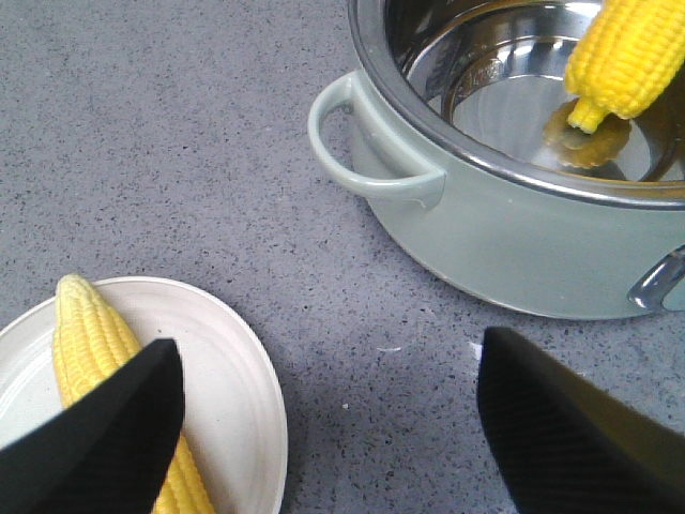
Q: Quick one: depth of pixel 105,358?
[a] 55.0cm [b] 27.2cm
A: b
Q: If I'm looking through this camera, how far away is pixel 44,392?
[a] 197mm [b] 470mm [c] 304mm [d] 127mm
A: c
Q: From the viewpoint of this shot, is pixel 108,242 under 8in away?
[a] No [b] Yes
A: a
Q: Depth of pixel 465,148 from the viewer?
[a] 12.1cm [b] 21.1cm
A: b
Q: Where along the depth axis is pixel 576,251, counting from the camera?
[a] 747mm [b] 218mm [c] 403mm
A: b
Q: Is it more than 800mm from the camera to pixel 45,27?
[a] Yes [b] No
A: b
